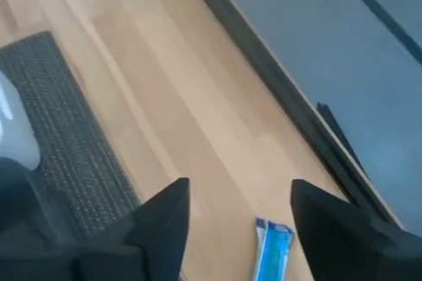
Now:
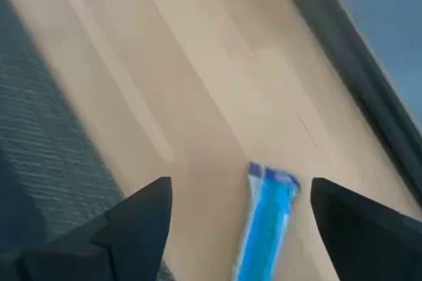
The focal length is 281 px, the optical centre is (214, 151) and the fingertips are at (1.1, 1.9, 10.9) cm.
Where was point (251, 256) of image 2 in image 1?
out of view
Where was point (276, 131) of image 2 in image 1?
[274, 194]
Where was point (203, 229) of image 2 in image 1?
[223, 271]
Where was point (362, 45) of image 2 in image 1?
[325, 130]
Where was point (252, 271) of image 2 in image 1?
out of view
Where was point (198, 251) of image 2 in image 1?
out of view
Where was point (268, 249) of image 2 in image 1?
out of view
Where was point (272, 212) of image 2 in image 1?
[275, 255]
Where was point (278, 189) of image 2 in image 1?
[279, 237]
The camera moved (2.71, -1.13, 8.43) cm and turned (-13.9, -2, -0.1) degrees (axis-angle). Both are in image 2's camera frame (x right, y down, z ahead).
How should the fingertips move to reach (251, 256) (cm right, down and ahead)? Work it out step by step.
Same point in image 1: out of view, so can't triangulate
Estimated depth ≈ 19.7 cm
Right of the camera = (x - centre x) * depth / focal length = (251 - 214) * 19.7 / 281 = 2.6 cm
Down from the camera = (y - centre y) * depth / focal length = (256 - 151) * 19.7 / 281 = 7.4 cm
From the fingertips = (right, down, depth) - fingertips = (2.6, 7.4, 19.7) - (1.1, 1.9, 10.9) = (1.5, 5.5, 8.8) cm
Between the fingers? no
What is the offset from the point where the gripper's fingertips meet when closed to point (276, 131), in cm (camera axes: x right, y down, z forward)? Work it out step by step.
Same point in image 1: (274, 194)
Lens distortion: small
Without the rotation = (274, 194) rotated by (13.9, 2, 0.1) degrees = (284, 126)
Disparity in x = 284 - 276 = 8 px, too small to triangulate
Estimated depth ≈ 22.1 cm
Right of the camera = (x - centre x) * depth / focal length = (276 - 214) * 22.1 / 281 = 4.9 cm
Down from the camera = (y - centre y) * depth / focal length = (131 - 151) * 22.1 / 281 = -1.6 cm
From the fingertips = (right, down, depth) - fingertips = (4.9, -1.6, 22.1) - (1.1, 1.9, 10.9) = (3.8, -3.5, 11.2) cm
Between the fingers? no
